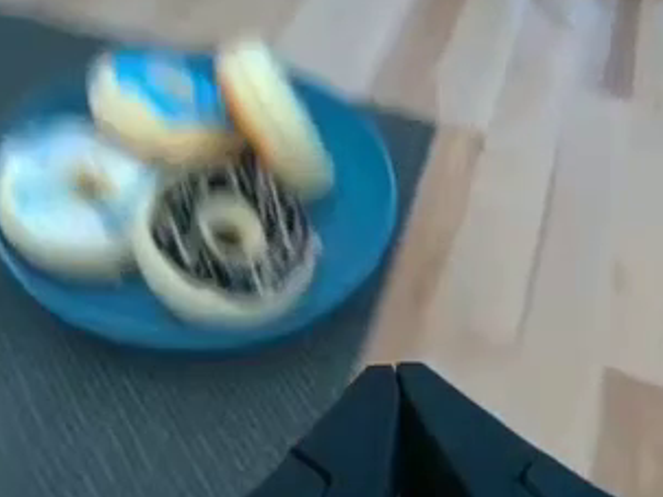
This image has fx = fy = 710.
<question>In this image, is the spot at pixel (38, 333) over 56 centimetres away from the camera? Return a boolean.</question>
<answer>False</answer>
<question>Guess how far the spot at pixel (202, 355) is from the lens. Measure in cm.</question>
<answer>Approx. 32.0 centimetres.</answer>
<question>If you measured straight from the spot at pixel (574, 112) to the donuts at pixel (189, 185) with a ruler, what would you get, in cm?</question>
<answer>Approx. 28.0 centimetres.</answer>
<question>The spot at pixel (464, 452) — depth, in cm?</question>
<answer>Approx. 7.4 centimetres.</answer>
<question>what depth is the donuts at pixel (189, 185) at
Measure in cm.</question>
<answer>Approx. 30.9 centimetres.</answer>
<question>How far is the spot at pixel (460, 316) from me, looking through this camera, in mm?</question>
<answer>Approx. 351 millimetres.</answer>
